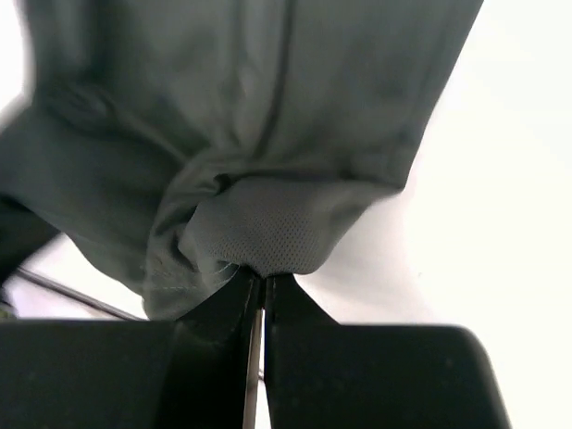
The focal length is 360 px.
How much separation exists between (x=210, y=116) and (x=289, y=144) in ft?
0.136

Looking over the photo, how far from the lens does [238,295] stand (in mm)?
94

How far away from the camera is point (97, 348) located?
0.032m

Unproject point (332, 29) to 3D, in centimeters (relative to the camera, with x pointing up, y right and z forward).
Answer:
(7.6, 1.9, 15.0)

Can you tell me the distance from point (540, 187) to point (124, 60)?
0.683ft

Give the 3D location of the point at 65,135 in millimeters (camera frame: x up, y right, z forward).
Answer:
(39, -110, 179)

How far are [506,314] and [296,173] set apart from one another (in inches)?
5.97

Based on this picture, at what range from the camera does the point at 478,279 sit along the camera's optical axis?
20.3cm

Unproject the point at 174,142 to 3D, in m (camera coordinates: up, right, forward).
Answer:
(0.038, -0.059, 0.192)

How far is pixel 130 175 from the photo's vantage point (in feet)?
0.597

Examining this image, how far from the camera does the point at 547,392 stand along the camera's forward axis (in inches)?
9.41

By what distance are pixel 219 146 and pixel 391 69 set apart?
0.087 meters

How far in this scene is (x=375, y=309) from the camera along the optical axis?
0.779 feet

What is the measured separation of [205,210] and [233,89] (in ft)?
0.209

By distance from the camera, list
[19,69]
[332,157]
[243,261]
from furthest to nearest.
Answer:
[19,69] → [332,157] → [243,261]

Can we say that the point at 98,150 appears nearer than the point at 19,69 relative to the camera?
Yes

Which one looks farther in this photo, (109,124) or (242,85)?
(109,124)

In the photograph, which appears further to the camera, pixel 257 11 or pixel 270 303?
pixel 257 11

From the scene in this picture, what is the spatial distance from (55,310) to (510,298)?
14.88 inches

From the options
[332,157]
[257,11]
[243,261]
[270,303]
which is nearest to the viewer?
[270,303]

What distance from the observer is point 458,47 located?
143 millimetres

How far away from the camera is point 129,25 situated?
170mm

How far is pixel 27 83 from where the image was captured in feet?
0.676
